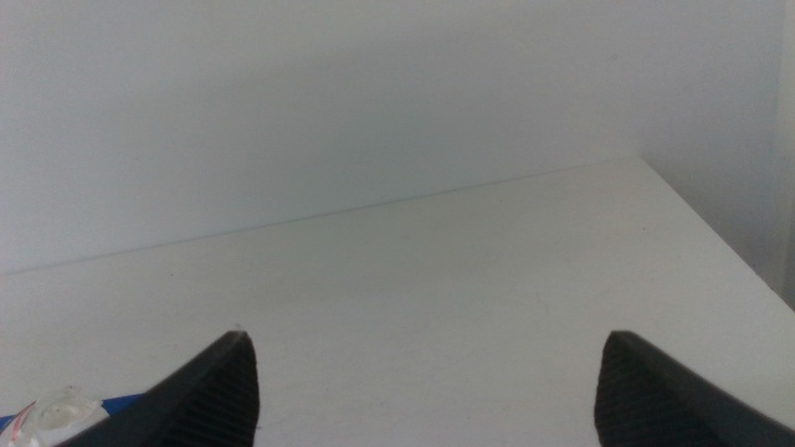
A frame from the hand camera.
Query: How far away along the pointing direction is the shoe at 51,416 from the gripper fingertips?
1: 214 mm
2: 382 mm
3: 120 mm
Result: 1
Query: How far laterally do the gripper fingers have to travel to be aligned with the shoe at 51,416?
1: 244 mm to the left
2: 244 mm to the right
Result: 1
